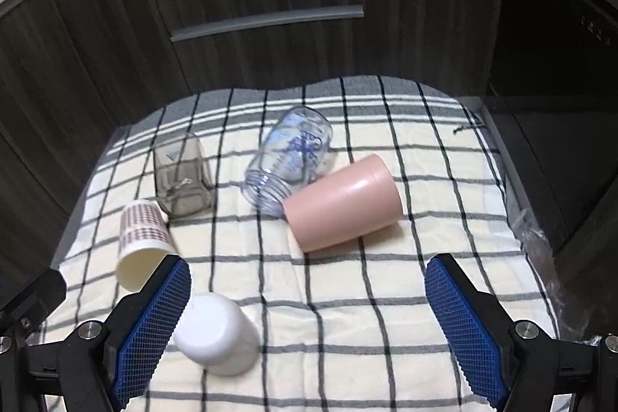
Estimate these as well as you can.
If a tracker's offset is estimated x minus true x (rightward positive), and it put the estimate on the plain white cup located at (213, 334) when the truth was the pink cup located at (357, 199), is the offset negative or positive?
Answer: Negative
Suppose the right side of the image were blacked out. Would the plain white cup located at (213, 334) be hidden?
Answer: No
